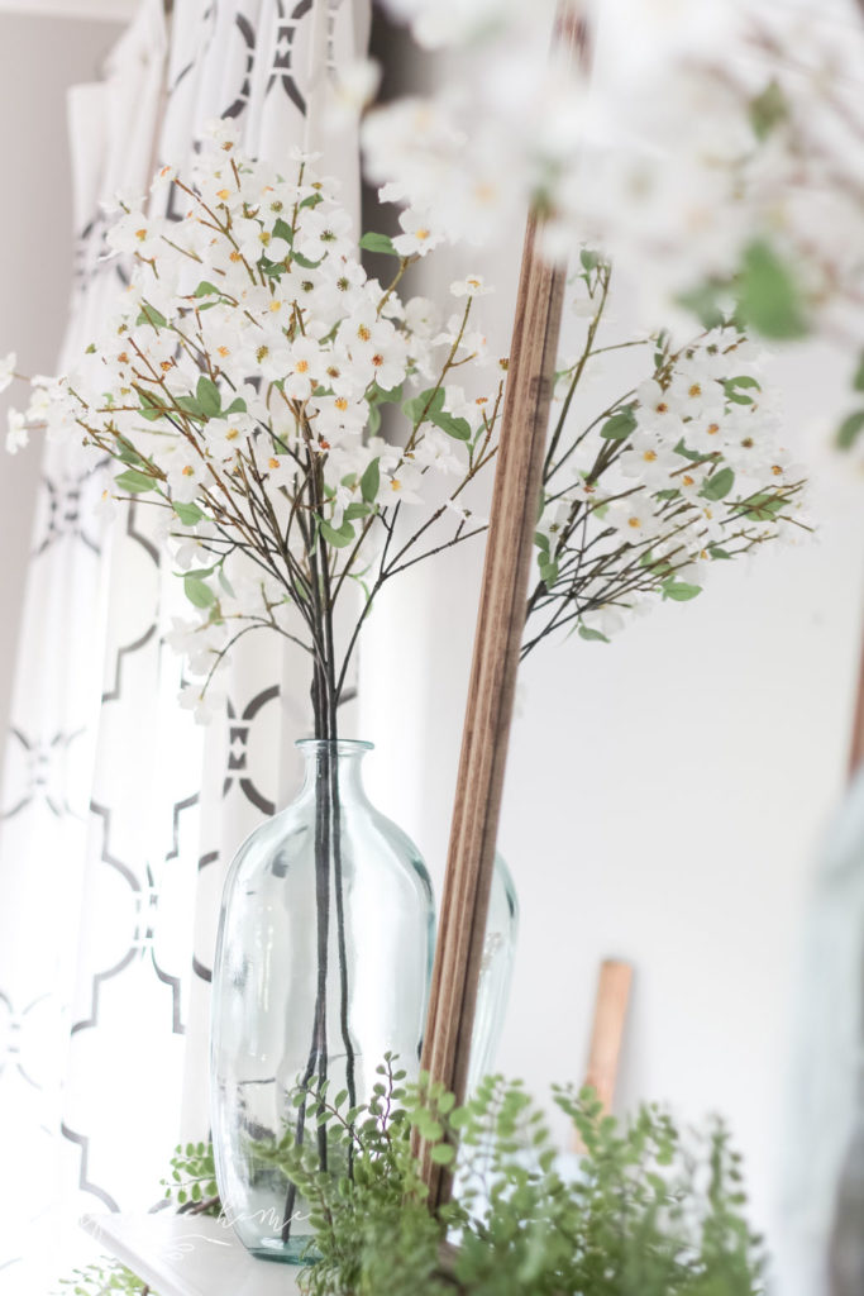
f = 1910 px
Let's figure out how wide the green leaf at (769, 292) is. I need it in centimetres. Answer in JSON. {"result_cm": 3.0}
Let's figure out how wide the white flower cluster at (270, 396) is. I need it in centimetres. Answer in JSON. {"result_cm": 38.4}
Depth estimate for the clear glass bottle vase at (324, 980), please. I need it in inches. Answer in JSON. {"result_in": 58.6}
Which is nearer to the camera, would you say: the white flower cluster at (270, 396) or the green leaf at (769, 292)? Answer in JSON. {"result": "green leaf"}
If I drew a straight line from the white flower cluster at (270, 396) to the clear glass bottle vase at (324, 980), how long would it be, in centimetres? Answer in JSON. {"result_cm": 46.5}
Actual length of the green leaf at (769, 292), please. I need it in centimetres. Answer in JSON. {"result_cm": 4.9}
